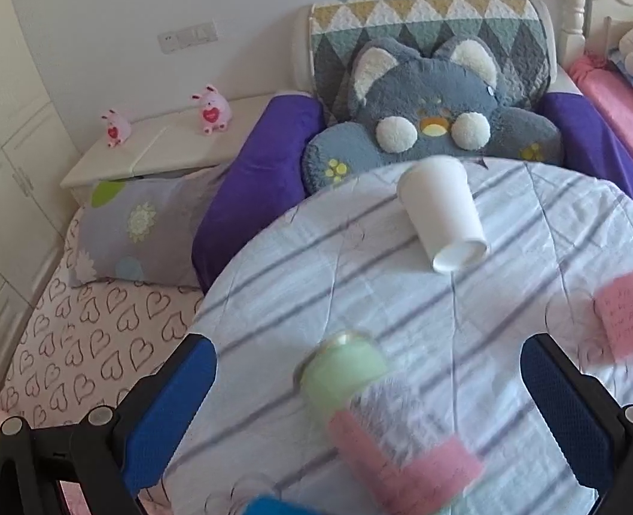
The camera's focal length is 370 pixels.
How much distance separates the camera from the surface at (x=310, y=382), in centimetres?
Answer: 23.3 centimeters.
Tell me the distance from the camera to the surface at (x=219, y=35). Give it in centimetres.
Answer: 110.3 centimeters.
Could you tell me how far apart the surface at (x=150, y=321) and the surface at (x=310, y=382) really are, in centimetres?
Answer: 83.9 centimeters.
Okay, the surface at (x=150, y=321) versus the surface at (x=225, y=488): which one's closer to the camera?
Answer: The surface at (x=225, y=488).
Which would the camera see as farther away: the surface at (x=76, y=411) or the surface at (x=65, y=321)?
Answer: The surface at (x=65, y=321).
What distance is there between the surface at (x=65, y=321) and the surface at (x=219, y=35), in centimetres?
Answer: 110.7 centimeters.
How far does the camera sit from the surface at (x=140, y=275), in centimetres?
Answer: 101.6 centimeters.
